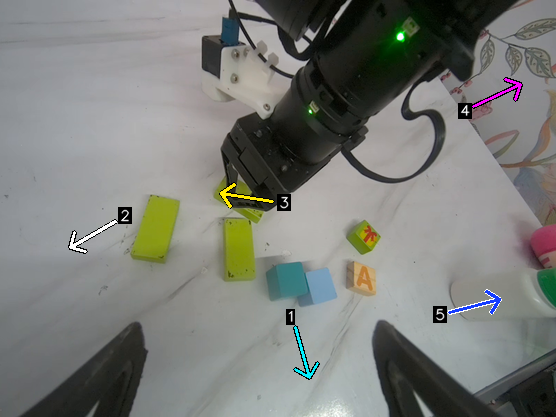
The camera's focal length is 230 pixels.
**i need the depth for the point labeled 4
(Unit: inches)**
23.7 inches

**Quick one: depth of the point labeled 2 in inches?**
7.8 inches

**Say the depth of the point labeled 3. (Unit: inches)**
10.4 inches

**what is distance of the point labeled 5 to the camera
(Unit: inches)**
11.8 inches

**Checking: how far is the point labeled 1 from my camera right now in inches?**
9.2 inches

